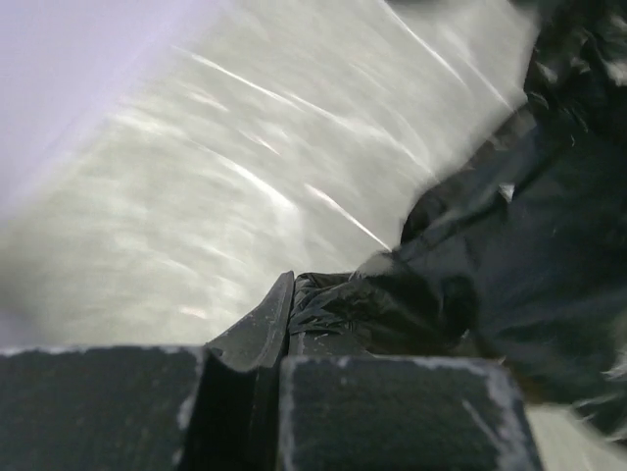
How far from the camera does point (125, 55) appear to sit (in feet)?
1.64

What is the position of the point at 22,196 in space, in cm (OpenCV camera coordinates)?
(-36.8, -5.2, 48.1)

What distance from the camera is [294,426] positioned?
31mm

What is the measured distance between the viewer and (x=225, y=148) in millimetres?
439

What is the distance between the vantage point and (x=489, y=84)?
0.40 m

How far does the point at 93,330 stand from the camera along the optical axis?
405 mm

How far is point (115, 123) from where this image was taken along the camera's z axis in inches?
19.05

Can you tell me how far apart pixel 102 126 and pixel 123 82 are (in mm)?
66

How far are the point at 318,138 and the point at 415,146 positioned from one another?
0.340 ft

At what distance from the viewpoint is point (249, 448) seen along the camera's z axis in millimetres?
60

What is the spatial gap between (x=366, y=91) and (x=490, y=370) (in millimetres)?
431

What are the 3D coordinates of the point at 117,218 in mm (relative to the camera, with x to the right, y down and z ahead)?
(-225, -23, 440)

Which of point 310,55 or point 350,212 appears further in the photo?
point 310,55

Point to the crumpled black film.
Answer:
[460,265]

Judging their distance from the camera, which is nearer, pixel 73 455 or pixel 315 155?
pixel 73 455

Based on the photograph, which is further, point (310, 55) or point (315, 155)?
point (310, 55)

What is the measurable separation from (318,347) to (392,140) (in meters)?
0.35

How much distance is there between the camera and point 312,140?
0.42 m
